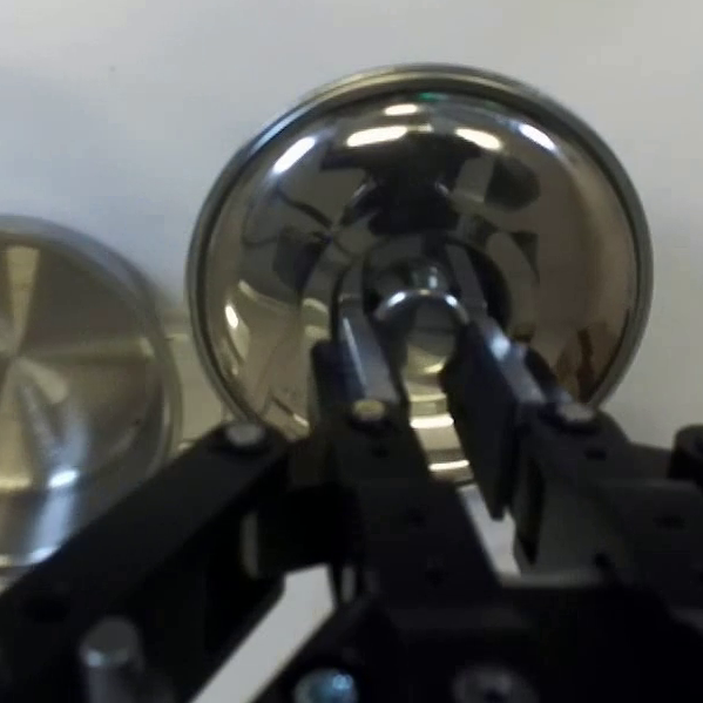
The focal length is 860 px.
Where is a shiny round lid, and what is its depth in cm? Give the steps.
Position in the image: (423, 149)
Opposite edges: (188, 268), (644, 218)
Span in the image = sqrt((644 - 188)^2 + (268 - 218)^2) = 459 px
Physical span: about 9.6 cm
Depth = focal length * physical span / span in the image = 860 * 9.6 / 459 = 18.0 cm
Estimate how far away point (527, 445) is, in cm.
12.6
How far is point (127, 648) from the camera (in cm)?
8.6
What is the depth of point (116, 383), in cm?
25.0
